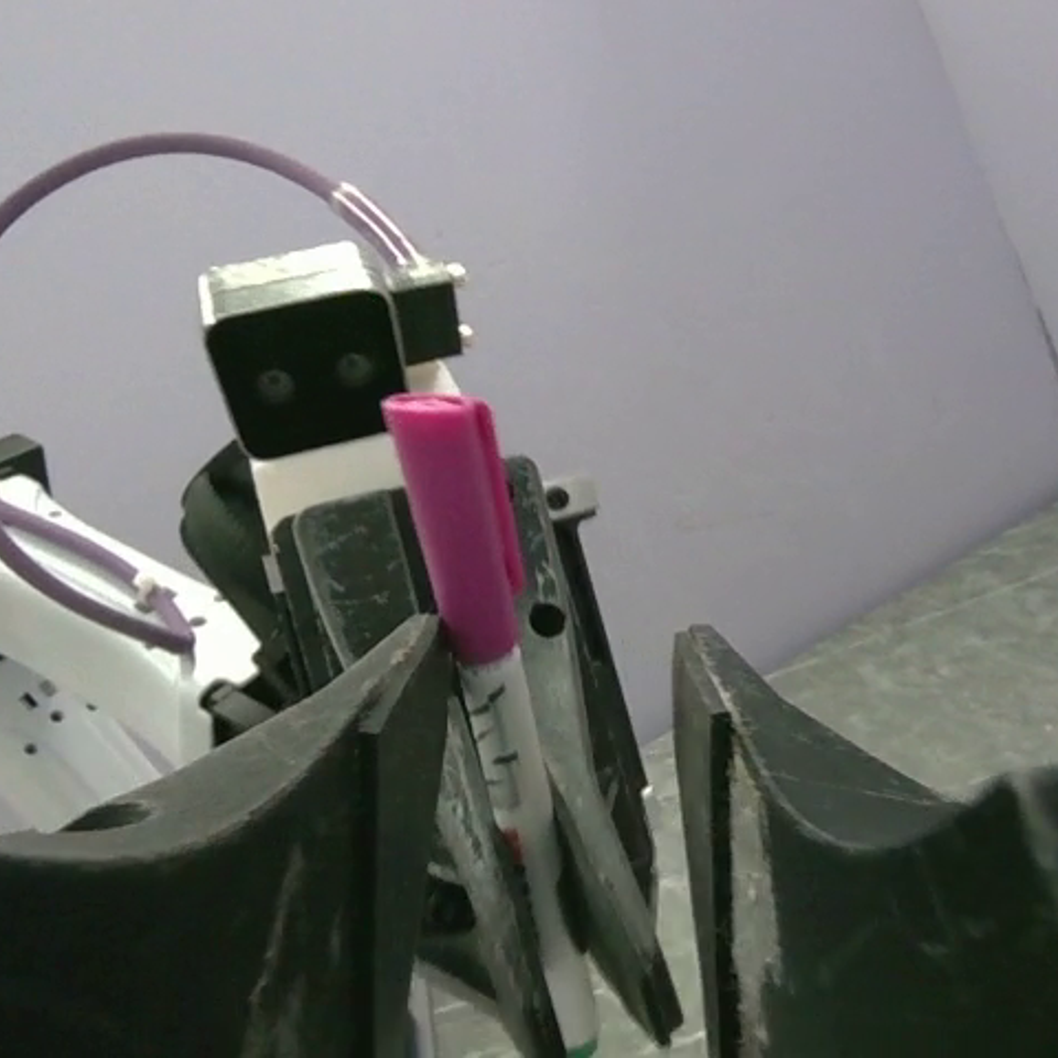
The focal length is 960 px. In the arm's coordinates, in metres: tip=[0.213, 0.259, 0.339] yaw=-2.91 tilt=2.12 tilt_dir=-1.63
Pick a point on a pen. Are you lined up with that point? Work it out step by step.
Pen: pixel (437, 424)
Spot straight below the gripper: (564, 645)
Error right in the picture ~ 0.001 m
Error up in the picture ~ -0.015 m (measured parallel to the ground, though from here the point appears above the landing spot)
Picture right, in the arm's axes = (cos(yaw), sin(yaw)) = (cos(-2.91), sin(-2.91)) = (-0.973, -0.230)
Picture up, in the arm's axes = (-sin(yaw), cos(yaw)) = (0.230, -0.973)
Move = error right * picture right + error up * picture up = 0.001 * (-0.973, -0.230) + (-0.015) * (0.230, -0.973) = (-0.004, 0.014) m
Goal = tip + move = (0.213, 0.259) + (-0.004, 0.014) = (0.209, 0.273) m
Length of the move = sqrt((-0.004)**2 + 0.014**2) = 0.015 m
Lined up (within 0.02 m)? 0.015 < 0.02, so yes
